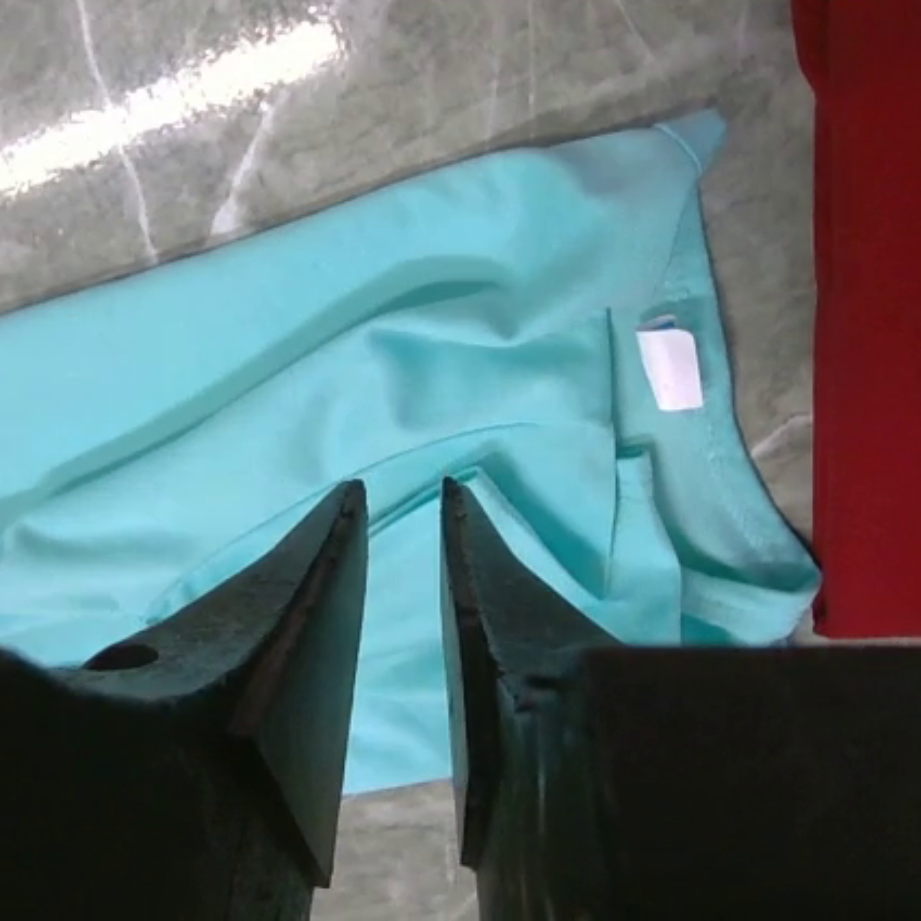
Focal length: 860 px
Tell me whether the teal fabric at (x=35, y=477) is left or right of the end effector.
The answer is left.
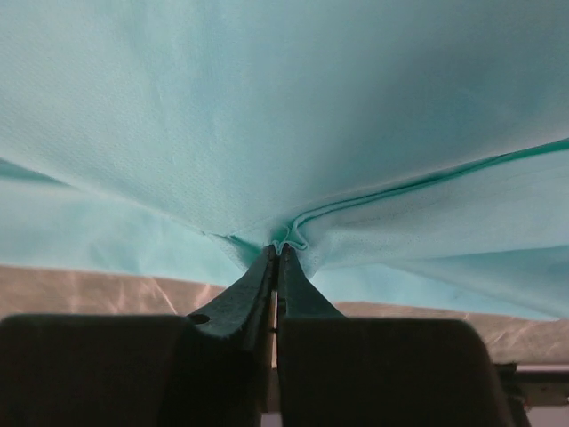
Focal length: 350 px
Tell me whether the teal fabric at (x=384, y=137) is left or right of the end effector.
The answer is right.
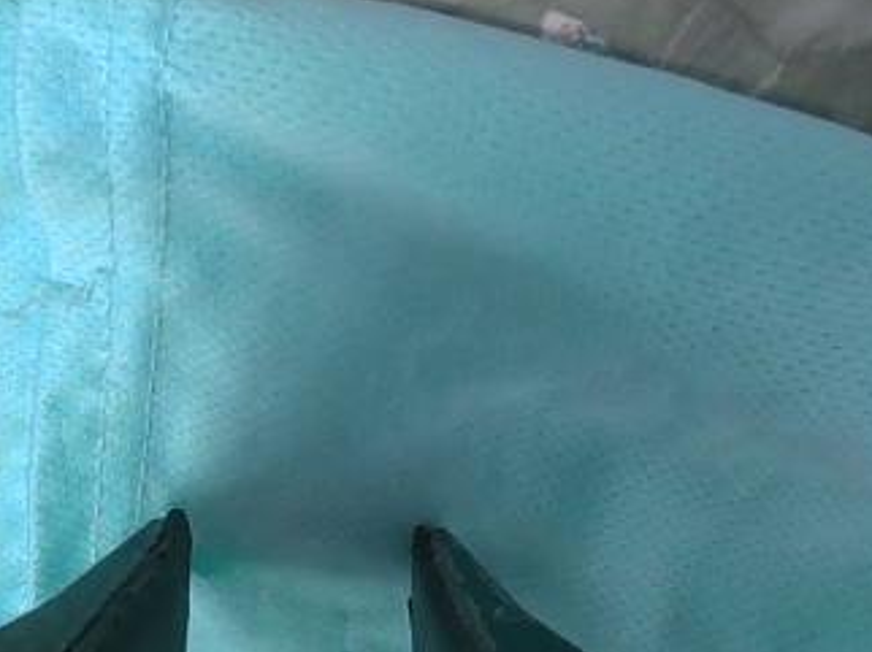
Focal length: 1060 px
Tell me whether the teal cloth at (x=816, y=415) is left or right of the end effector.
The answer is right.
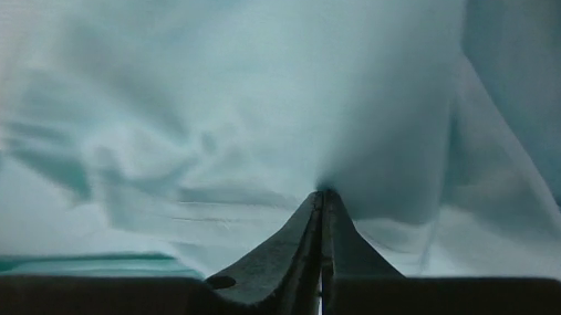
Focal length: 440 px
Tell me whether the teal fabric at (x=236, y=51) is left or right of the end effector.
The answer is left.
